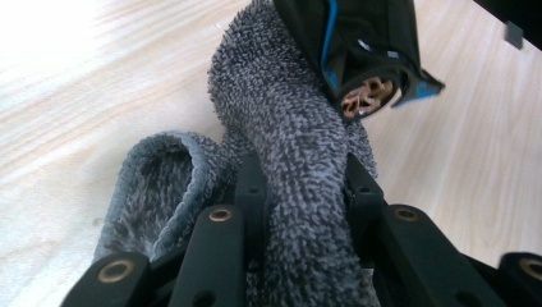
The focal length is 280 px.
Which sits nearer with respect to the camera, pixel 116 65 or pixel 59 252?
pixel 59 252

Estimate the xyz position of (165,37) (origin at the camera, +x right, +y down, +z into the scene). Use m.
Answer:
(-0.060, -0.065, 0.156)

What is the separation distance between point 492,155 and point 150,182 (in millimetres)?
233

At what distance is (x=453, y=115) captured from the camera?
0.211 meters

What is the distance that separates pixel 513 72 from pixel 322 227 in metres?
0.326

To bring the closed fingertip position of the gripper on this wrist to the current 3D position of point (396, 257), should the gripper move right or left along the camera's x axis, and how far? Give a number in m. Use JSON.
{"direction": "right", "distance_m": 0.017}

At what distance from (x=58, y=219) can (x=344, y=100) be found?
4.40 inches

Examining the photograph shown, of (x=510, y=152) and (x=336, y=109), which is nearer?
(x=336, y=109)

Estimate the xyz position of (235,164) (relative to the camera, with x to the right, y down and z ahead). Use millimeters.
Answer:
(-13, 4, 105)

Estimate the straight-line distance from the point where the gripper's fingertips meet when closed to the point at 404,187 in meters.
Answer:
0.086

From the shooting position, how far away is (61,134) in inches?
4.57

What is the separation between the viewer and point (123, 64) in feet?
0.459

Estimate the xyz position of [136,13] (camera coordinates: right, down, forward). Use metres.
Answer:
(-0.077, -0.080, 0.157)

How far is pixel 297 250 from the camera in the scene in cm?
6.6

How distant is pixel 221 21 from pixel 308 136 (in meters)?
0.131

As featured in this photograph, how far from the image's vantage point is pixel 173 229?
0.089 meters

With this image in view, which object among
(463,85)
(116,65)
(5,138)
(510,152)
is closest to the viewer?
(5,138)

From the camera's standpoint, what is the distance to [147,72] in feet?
0.468

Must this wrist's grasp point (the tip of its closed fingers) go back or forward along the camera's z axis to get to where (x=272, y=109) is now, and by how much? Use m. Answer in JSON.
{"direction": "back", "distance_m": 0.027}

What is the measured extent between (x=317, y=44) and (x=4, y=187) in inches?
4.84

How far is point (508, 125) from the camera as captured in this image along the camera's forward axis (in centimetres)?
22.9

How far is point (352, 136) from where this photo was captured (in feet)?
0.323

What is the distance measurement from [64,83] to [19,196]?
0.054m

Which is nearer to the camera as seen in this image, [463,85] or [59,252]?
[59,252]

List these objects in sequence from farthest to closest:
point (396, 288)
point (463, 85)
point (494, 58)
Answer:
point (494, 58) → point (463, 85) → point (396, 288)

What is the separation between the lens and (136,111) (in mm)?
131

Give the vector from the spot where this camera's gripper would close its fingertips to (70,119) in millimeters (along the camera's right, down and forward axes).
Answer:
(-97, -22, 7)
